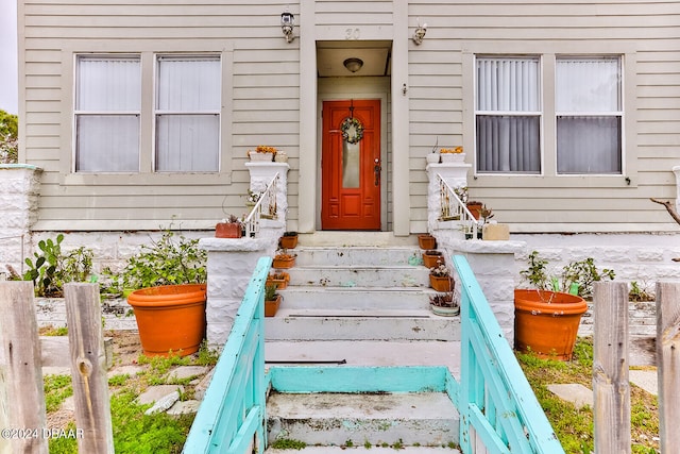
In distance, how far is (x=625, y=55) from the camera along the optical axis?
524 centimetres

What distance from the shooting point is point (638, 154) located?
17.1 ft

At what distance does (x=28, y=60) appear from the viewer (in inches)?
206

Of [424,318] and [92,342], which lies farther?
[424,318]

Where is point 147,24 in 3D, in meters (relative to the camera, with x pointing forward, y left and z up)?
(5.29, 2.60, 2.72)

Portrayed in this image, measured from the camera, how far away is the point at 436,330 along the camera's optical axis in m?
3.32

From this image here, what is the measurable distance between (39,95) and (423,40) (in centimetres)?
519

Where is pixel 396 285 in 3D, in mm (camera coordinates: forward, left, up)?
(4105, -595, -612)

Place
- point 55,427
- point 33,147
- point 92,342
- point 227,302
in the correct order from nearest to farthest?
1. point 92,342
2. point 55,427
3. point 227,302
4. point 33,147

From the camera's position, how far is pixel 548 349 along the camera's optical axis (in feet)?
10.9

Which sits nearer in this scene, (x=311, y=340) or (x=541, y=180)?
(x=311, y=340)

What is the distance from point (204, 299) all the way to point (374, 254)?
1.91m

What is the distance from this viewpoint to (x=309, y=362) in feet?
9.14

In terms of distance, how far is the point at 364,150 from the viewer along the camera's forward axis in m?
6.35

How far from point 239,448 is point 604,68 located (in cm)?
629

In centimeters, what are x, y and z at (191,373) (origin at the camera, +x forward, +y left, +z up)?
(300, 113, -112)

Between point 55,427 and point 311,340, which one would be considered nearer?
point 55,427

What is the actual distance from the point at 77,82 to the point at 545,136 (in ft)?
21.1

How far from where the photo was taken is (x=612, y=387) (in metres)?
1.15

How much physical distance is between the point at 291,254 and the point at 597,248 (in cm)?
397

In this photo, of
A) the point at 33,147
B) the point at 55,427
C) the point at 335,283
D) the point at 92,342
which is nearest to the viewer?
the point at 92,342

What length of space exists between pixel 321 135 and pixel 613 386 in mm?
5605

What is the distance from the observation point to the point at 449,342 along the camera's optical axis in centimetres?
327
